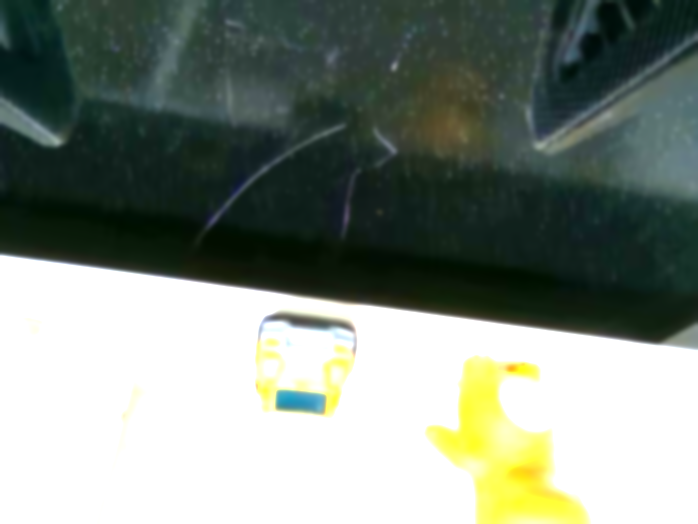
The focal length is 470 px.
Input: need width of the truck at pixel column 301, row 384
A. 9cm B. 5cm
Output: B. 5cm
